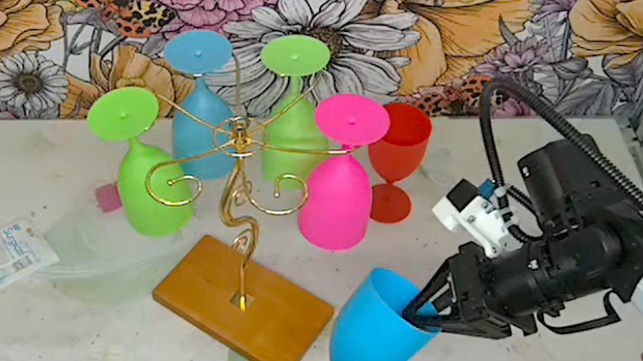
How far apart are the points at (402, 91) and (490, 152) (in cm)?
54.9
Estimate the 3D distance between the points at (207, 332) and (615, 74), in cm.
78.1
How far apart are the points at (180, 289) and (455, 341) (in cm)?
37.1
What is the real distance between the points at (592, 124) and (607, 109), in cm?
4.5
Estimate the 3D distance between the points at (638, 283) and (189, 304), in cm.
59.2
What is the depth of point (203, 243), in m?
1.075
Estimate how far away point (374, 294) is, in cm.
68.4
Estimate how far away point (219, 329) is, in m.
0.979
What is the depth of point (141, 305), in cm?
102.7
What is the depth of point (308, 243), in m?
0.871
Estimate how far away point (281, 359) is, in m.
0.959
